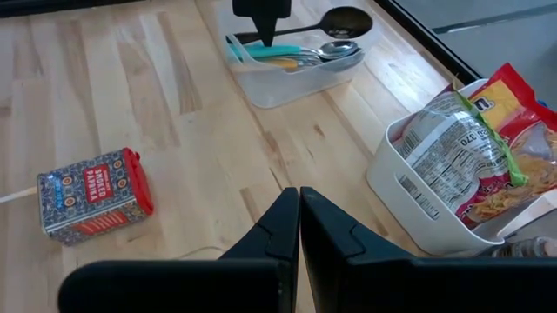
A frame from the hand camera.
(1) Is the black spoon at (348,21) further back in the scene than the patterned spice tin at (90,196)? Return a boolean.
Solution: true
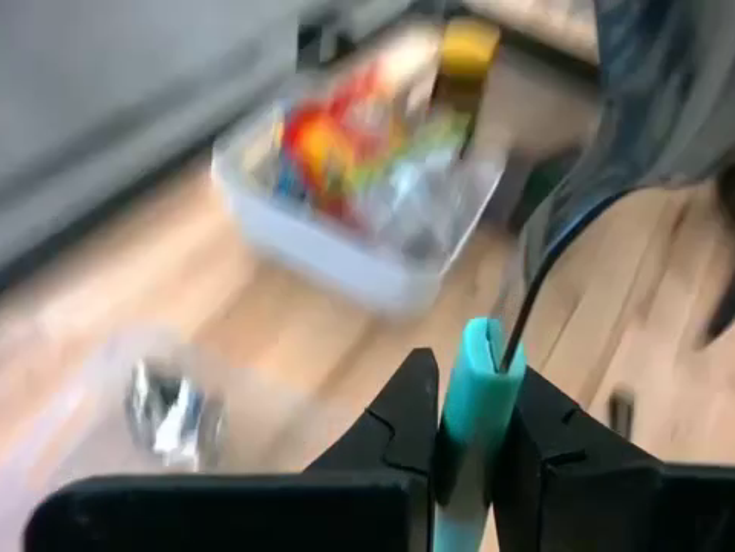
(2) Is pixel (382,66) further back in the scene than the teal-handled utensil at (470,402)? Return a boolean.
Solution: true
